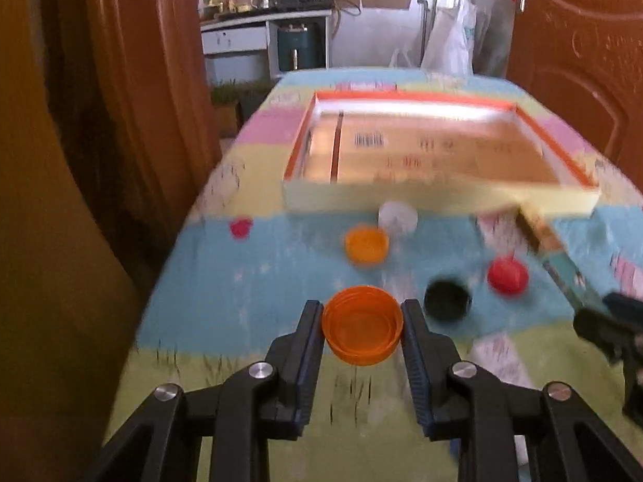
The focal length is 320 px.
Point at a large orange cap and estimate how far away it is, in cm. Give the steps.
Position in the image: (362, 324)
Opposite edges: (362, 285), (362, 366)
Apparent size = 366 - 285 = 81 px
Real size ≈ 2.9 cm
Distance from the camera = focal length · real size / apparent size = 320 · 2.9 / 81 = 11.5 cm
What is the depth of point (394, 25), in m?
1.84
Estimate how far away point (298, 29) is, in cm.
152.0
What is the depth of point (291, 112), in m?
0.44
